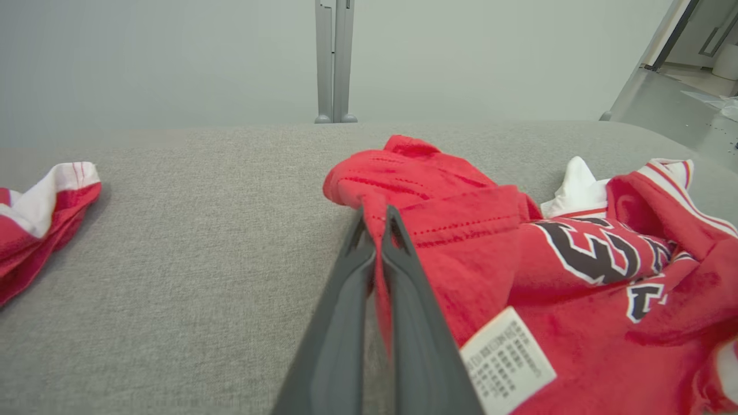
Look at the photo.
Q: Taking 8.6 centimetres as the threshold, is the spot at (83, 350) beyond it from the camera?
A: Yes.
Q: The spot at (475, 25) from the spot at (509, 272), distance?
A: 72.7 centimetres.
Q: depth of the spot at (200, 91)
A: 57.9 centimetres.
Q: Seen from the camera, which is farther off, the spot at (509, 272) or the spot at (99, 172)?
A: The spot at (99, 172).
